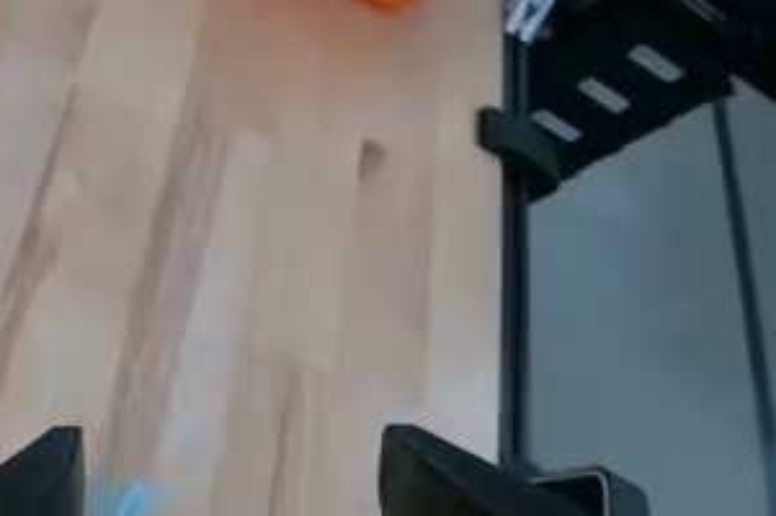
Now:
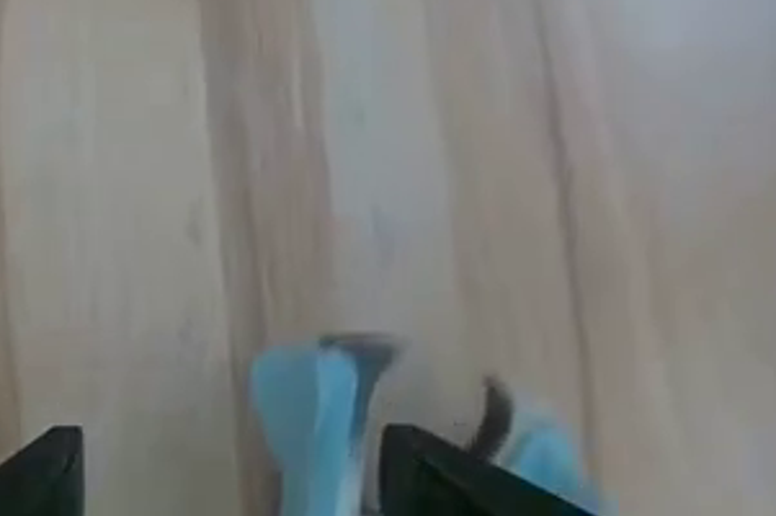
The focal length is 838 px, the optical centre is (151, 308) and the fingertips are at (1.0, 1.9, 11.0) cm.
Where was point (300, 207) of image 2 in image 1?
[146, 424]
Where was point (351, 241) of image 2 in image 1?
[166, 450]
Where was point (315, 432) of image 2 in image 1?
out of view
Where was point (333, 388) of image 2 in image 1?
[132, 501]
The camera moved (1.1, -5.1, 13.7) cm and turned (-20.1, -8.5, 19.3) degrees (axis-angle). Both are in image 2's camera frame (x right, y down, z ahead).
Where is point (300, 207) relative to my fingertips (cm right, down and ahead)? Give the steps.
In image 1: (146, 424)
Lens distortion: small
With the camera's turn undone = (146, 424) rotated by (20.1, 8.5, -19.3) degrees = (260, 105)
Parallax in y = 105 - 207 = -102 px
Pixels from centre = 105 - 308 = -203 px
Depth = (focal length * move down - pixels from centre * move ahead) / parallax = (838 * (-5.1) - (-203) * 13.7) / (-102) = (-4273.8 - (-2781.1)) / (-102) = -1492.7 / (-102) = 14.6 cm
Right of the camera = (x - centre x) * depth / focal length = (300 - 151) * 14.6 / 838 = 2.6 cm
Down from the camera = (y - centre y) * depth / focal length = (207 - 308) * 14.6 / 838 = -1.8 cm
Offset = (right, down, depth) - fingertips = (2.6, -1.8, 14.6) - (1.0, 1.9, 11.0) = (1.6, -3.7, 3.6) cm
If I closed now, would that point be between the fingertips? no
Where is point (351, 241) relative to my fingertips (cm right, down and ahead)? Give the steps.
In image 1: (166, 450)
Lens distortion: small
With the camera's turn undone = (166, 450) rotated by (20.1, 8.5, -19.3) degrees = (288, 123)
Parallax in y = 123 - 241 = -118 px
Pixels from centre = 123 - 308 = -185 px
Depth = (focal length * move down - pixels from centre * move ahead) / parallax = (838 * (-5.1) - (-185) * 13.7) / (-118) = (-4273.8 - (-2534.5)) / (-118) = -1739.3 / (-118) = 14.7 cm
Right of the camera = (x - centre x) * depth / focal length = (351 - 151) * 14.7 / 838 = 3.5 cm
Down from the camera = (y - centre y) * depth / focal length = (241 - 308) * 14.7 / 838 = -1.2 cm
Offset = (right, down, depth) - fingertips = (3.5, -1.2, 14.7) - (1.0, 1.9, 11.0) = (2.5, -3.1, 3.7) cm
If I closed now, would that point be between the fingertips? no
